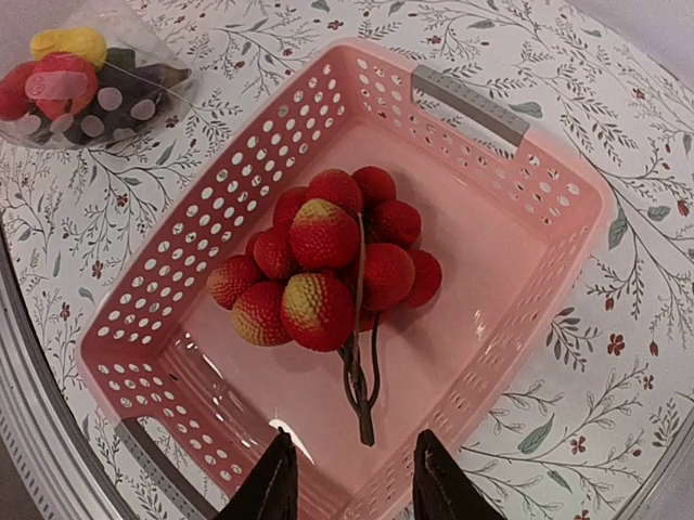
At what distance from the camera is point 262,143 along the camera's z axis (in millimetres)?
235

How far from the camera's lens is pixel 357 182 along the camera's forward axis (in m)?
0.246

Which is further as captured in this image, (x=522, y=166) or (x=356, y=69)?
(x=356, y=69)

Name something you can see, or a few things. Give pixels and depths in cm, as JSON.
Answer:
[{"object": "bag", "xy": [87, 81], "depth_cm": 25.1}, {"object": "pink basket", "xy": [510, 206], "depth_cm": 25.0}]

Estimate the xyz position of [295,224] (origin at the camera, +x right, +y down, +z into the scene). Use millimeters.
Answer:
(-27, -17, 187)

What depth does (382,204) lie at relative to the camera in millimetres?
240

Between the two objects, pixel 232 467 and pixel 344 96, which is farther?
pixel 344 96

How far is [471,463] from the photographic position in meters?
0.218

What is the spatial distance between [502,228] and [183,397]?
0.272 m

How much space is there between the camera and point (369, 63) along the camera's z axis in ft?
0.744

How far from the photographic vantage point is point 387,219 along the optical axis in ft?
0.760

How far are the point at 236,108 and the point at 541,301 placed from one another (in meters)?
0.308

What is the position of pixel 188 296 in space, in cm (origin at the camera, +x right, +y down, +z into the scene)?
(-12.3, 3.0, 26.5)

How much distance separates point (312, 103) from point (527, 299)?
0.196 metres

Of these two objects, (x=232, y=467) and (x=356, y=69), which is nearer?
(x=232, y=467)

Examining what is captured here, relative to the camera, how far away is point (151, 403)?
21.3cm

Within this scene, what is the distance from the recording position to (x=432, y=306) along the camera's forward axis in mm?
249

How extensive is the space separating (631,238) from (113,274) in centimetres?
45.8
